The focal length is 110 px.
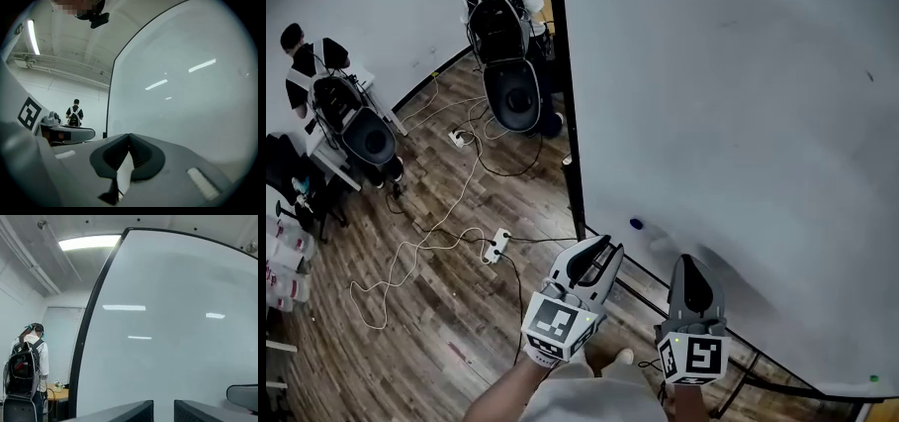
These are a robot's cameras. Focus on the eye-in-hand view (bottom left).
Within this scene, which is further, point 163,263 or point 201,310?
point 163,263

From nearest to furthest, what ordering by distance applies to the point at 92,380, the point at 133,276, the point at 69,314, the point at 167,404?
the point at 167,404, the point at 92,380, the point at 133,276, the point at 69,314

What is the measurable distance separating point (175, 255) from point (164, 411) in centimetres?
38.3

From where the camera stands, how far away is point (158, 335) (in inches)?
8.09

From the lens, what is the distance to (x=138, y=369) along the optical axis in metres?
0.186

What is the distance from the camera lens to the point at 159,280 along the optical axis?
264mm

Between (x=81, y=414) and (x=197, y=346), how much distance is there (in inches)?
10.18

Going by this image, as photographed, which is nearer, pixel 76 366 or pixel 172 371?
pixel 172 371

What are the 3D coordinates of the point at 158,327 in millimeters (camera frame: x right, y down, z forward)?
(55, 16, 213)

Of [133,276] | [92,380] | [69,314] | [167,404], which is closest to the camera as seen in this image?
[167,404]

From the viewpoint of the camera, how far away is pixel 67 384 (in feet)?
6.339

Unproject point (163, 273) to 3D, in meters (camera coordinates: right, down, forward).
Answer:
(0.079, -0.115, 0.273)

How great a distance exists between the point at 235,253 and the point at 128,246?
385 mm

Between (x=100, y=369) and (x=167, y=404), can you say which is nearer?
(x=167, y=404)

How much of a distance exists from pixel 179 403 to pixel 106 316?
0.207 meters

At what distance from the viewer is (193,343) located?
0.602 ft

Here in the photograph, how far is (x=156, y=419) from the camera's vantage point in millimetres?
139

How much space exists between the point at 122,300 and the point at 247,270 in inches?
16.18

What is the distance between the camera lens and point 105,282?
291 millimetres

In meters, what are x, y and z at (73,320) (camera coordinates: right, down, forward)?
(-1.232, 0.002, 2.603)

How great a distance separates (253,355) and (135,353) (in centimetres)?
25.6

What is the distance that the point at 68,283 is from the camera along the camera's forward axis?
3.168 metres

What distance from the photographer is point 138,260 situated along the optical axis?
0.309 m
